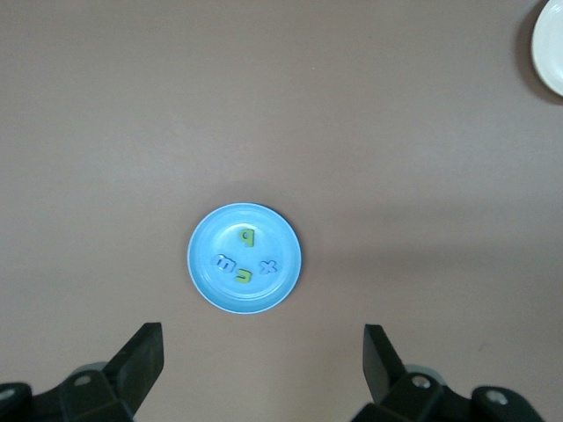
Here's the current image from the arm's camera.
<question>How far is the spot at pixel column 515, row 73 away from the spot at pixel column 239, row 370? Answer in millimetres. No need to be exact.</question>
<answer>734 millimeters</answer>
<question>What is the depth value of the spot at pixel column 240, row 355? Answer in millimetres. No need to be exact.</question>
<answer>641 millimeters</answer>
<question>What's the range from the camera to the spot at pixel column 444, row 198? Answer in millimetres. No need to be exact.</question>
<answer>612 millimeters</answer>
